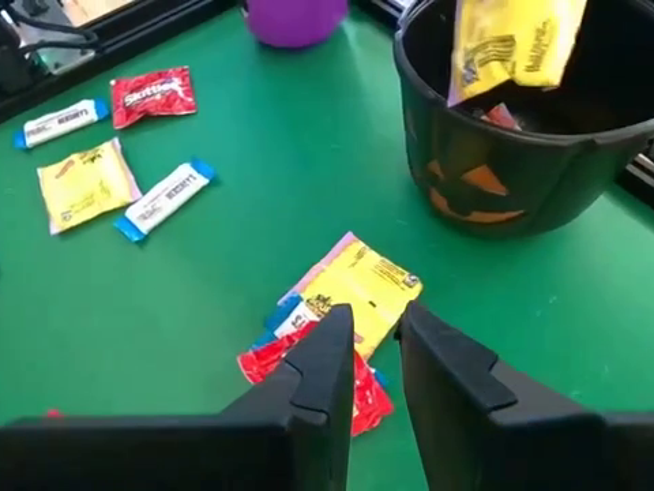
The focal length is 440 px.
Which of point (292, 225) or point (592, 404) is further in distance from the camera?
point (292, 225)

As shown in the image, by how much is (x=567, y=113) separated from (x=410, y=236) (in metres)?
0.17

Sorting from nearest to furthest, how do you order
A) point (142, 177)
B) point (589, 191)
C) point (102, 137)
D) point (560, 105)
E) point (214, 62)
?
point (589, 191), point (560, 105), point (142, 177), point (102, 137), point (214, 62)

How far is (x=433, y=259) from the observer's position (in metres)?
0.34

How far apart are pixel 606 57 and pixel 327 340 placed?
0.34 m

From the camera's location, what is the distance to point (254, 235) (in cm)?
37.3

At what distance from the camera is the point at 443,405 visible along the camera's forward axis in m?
0.07

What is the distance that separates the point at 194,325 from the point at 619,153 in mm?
299

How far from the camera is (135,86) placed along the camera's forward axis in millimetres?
472

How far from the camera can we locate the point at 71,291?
1.193 ft

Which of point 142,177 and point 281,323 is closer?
point 281,323

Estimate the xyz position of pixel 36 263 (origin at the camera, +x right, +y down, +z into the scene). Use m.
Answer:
(-0.248, 0.016, 0.380)

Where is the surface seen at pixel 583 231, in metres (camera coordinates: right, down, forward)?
(0.204, -0.011, 0.343)

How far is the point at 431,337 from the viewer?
8.3 centimetres

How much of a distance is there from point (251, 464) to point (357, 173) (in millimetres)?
369

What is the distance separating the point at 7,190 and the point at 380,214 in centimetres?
35.7

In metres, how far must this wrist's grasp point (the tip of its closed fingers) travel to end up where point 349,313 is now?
0.02

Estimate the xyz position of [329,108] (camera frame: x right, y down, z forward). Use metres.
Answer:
(0.002, -0.136, 0.439)

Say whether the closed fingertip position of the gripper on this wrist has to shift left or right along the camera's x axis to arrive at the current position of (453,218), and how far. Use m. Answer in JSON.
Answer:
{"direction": "right", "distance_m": 0.081}

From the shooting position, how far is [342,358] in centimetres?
7.6

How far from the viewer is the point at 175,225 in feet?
1.27

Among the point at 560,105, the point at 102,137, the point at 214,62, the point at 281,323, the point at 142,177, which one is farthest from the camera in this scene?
the point at 214,62

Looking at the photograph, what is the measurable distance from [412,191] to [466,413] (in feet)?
1.07

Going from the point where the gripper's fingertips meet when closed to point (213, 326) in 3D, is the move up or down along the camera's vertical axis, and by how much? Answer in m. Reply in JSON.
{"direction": "down", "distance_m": 0.042}

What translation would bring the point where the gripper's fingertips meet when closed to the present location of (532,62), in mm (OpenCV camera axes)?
(85, -107, 100)

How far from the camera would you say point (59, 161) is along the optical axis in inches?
17.29
